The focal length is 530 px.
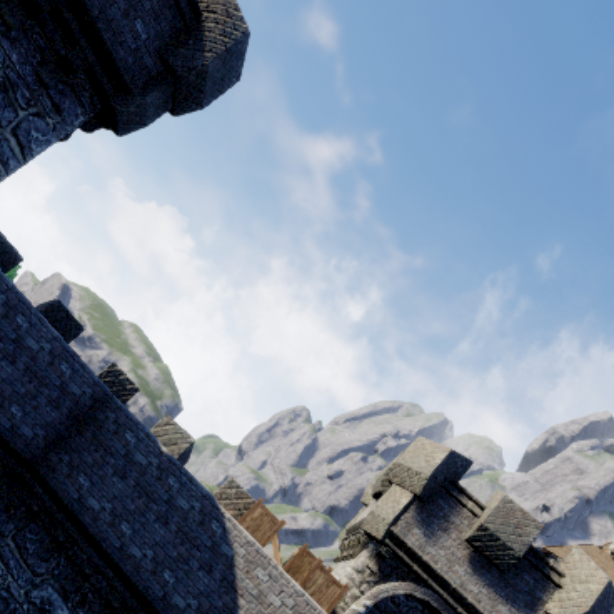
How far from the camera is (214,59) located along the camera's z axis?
10742mm

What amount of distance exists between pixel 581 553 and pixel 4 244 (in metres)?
19.4

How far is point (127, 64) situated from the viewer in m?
10.1

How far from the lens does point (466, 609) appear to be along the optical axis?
15.4 m

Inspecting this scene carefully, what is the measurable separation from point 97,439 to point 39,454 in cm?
144

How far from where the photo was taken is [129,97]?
33.6 ft

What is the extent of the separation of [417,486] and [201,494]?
24.3ft

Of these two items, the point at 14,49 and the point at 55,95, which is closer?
the point at 14,49

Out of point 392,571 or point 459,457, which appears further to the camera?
point 459,457

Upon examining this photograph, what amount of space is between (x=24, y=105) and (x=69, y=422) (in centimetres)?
719

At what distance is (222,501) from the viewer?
16.1 metres

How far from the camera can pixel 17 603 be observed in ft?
35.7

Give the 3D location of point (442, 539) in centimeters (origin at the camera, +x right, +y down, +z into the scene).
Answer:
(399, 706, 1614)

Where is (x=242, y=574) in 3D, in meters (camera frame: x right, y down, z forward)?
(-1.46, 6.03, 11.33)

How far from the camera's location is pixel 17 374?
38.1ft

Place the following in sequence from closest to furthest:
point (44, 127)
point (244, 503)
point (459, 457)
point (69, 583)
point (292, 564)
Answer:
point (44, 127)
point (69, 583)
point (292, 564)
point (244, 503)
point (459, 457)

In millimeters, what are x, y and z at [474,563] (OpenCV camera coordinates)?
(4851, 7630, 15921)

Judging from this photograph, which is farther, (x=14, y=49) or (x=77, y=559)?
(x=77, y=559)

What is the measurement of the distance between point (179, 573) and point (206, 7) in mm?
11884

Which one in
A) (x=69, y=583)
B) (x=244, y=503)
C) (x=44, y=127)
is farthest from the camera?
(x=244, y=503)

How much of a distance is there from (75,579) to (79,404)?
413 centimetres

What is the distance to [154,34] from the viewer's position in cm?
1032

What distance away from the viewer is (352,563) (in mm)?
16154
